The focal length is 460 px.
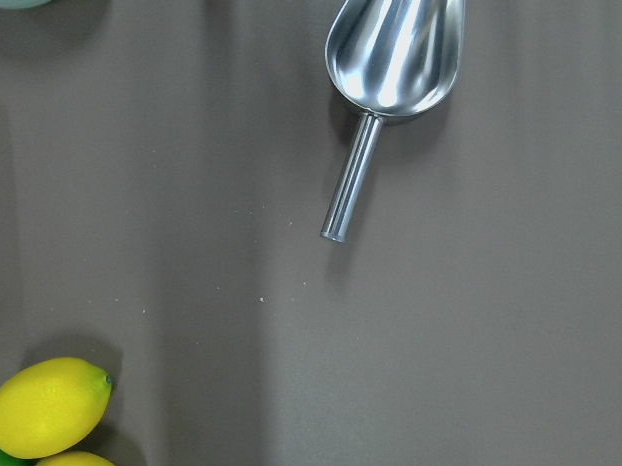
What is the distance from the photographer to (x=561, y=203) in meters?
0.377

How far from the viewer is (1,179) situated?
38.8 cm

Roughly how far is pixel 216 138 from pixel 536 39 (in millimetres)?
275

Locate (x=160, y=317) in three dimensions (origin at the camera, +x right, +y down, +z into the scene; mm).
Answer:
(-125, 70, 386)

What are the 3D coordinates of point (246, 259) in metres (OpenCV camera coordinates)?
(-0.053, 0.022, 0.383)

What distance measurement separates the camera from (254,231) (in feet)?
1.257

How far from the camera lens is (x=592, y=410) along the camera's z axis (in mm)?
378

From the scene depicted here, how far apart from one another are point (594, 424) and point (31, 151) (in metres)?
0.519

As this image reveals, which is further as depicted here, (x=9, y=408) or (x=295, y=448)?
(x=295, y=448)

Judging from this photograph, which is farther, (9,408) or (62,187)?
(62,187)

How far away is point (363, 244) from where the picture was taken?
381mm

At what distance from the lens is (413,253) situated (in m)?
0.380

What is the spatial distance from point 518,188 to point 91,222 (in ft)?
1.161

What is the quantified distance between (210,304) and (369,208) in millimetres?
154

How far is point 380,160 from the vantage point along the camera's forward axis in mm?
380

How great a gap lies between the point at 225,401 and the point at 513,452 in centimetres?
24.1

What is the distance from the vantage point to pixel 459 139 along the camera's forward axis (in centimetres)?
37.9

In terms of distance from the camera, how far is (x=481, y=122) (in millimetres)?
378

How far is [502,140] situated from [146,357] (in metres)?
0.344

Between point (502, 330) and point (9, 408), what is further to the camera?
point (502, 330)

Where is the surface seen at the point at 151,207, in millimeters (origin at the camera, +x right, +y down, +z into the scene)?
(-133, -21, 385)
